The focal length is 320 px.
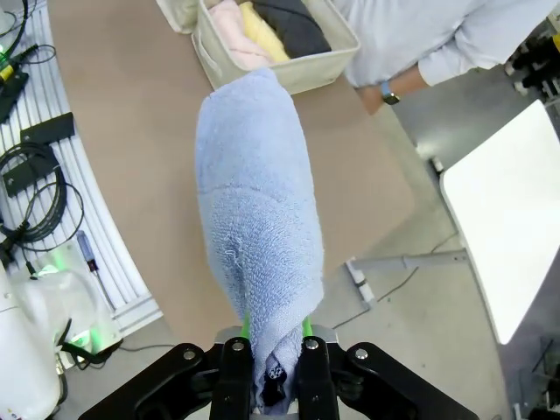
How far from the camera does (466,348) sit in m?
1.867

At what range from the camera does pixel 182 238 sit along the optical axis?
0.529m

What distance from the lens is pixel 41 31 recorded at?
1.979 ft

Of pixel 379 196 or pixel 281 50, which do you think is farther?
pixel 379 196

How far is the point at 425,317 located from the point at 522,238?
104.9 centimetres

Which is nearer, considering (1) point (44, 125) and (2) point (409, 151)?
(1) point (44, 125)

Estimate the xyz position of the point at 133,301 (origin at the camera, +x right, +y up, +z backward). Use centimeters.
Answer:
(-31.1, -17.9, -60.7)

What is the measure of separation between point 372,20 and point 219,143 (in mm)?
669

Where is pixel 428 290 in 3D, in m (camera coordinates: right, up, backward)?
(0.929, -0.462, -1.816)

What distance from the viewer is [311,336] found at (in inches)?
4.26

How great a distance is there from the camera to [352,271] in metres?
1.635

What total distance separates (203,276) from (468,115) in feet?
8.537

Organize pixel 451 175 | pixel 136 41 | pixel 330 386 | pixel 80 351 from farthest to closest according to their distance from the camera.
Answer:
pixel 451 175 → pixel 136 41 → pixel 80 351 → pixel 330 386

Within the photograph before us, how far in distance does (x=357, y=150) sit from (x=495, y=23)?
1.489 ft

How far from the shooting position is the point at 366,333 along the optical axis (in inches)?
63.95

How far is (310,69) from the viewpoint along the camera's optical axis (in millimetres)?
558

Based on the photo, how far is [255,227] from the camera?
0.398ft
